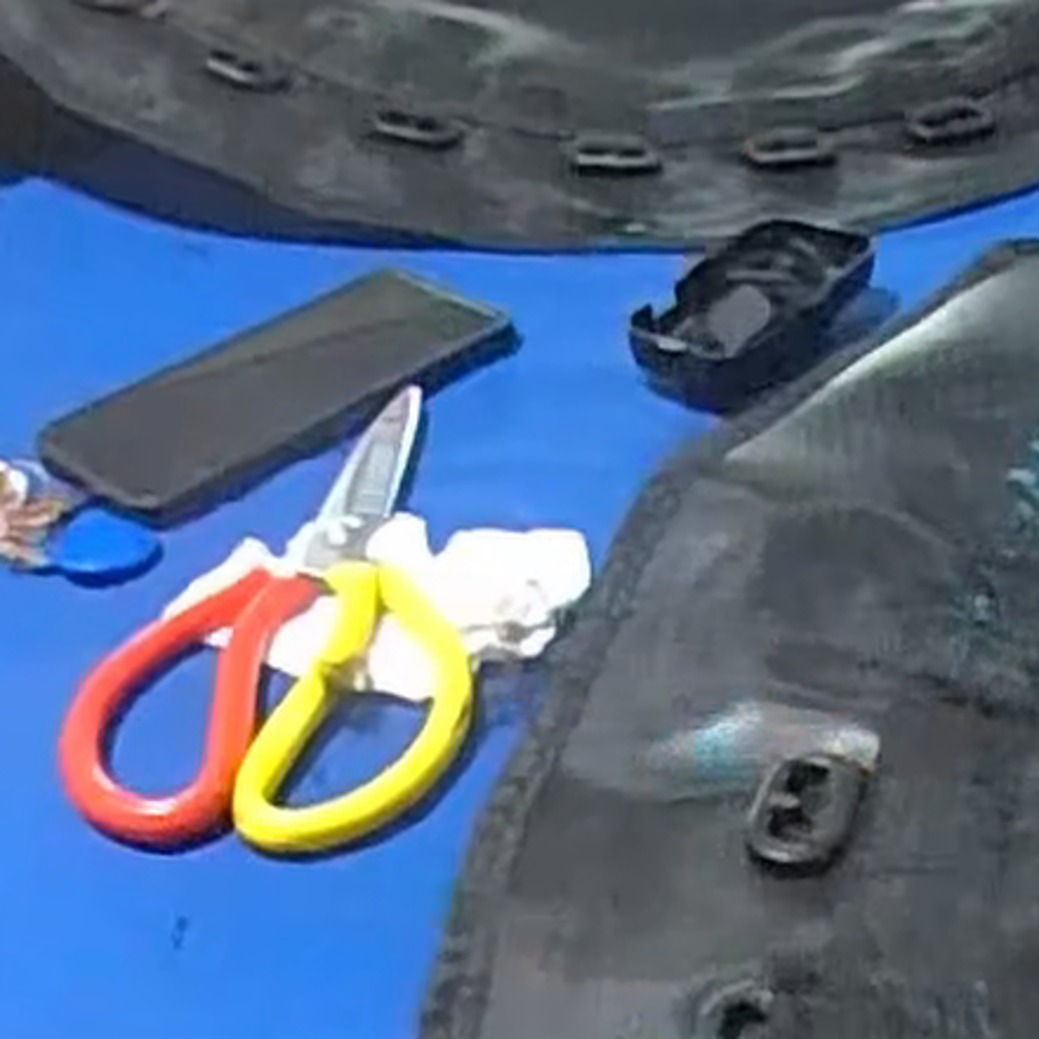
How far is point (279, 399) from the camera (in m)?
0.67
